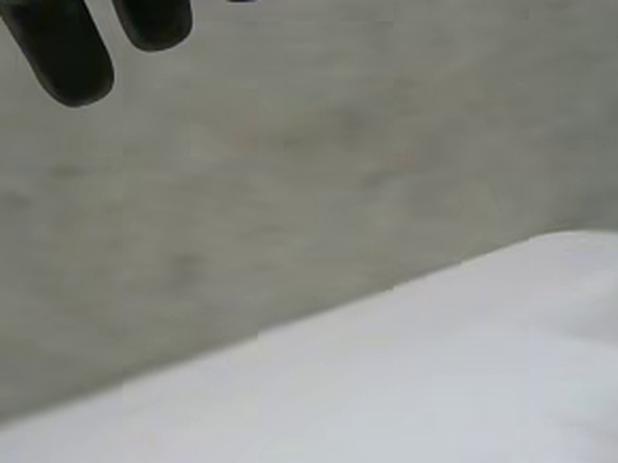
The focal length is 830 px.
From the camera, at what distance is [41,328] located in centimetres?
62.7

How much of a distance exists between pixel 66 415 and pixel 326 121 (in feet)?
1.08

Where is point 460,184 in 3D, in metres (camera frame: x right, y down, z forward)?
(0.156, -0.048, 0.846)

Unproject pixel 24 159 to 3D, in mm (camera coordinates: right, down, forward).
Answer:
(-200, -50, 615)

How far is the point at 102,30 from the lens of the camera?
2.101ft

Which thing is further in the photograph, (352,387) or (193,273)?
(193,273)

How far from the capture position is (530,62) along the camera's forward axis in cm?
88.9

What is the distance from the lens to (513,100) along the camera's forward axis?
2.883 ft

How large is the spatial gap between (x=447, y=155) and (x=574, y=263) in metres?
0.17

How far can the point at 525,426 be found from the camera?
42.9 centimetres

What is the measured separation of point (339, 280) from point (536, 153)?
29.2cm

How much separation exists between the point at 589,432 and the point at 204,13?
1.482 feet

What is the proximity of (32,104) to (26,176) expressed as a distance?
2.02 inches

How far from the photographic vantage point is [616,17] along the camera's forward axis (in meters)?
0.97

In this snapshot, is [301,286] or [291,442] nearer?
[291,442]

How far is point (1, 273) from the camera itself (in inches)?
24.00

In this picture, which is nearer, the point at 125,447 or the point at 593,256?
the point at 125,447

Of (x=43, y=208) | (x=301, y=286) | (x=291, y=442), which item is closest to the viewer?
(x=291, y=442)

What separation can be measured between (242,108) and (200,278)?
5.71 inches

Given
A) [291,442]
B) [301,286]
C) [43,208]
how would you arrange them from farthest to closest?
[301,286] → [43,208] → [291,442]

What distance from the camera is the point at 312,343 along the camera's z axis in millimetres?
662

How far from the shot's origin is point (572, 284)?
684mm

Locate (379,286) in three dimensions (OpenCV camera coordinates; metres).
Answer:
(0.069, 0.053, 0.794)
